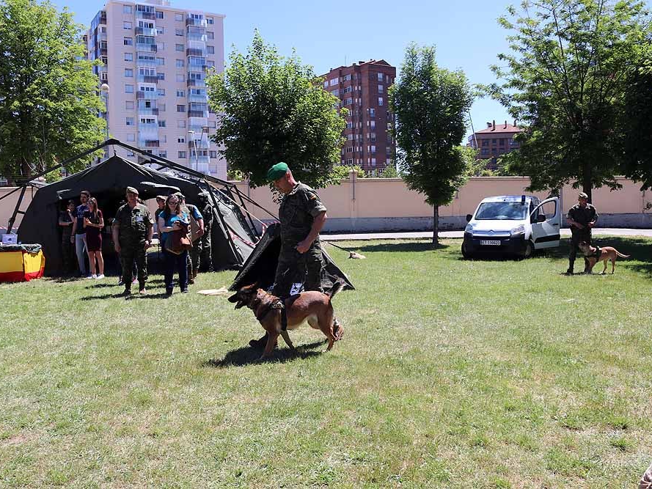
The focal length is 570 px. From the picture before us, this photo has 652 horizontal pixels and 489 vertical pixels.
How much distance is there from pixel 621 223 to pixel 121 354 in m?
33.1

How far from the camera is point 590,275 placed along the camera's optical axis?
38.3ft

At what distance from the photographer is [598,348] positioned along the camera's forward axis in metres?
5.86

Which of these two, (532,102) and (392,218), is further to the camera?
(392,218)

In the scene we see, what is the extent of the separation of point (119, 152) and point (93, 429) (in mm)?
75530

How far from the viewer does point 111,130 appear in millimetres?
77993

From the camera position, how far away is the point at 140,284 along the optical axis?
9.78 metres

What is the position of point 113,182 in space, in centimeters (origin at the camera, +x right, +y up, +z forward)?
(-474, 137, 1277)

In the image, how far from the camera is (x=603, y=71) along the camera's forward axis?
18932 millimetres

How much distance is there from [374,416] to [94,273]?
9.88 meters

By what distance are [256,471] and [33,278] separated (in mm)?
10648

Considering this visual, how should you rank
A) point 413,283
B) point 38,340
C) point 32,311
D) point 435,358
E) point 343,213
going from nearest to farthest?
point 435,358 → point 38,340 → point 32,311 → point 413,283 → point 343,213

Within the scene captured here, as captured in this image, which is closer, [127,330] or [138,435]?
[138,435]

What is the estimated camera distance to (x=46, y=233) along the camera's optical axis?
13.0m

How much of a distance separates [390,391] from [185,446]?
1713mm

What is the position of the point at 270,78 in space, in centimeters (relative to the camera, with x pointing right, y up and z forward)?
(-183, 553, 1912)

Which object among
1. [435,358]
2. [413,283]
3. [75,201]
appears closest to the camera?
[435,358]

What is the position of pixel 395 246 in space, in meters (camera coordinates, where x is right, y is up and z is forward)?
(2.64, -0.08, 21.73)

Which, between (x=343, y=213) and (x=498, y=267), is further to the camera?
(x=343, y=213)

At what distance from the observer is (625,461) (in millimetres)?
3377

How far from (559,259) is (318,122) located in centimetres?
892

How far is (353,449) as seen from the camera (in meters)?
3.59

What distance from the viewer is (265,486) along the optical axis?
317 cm
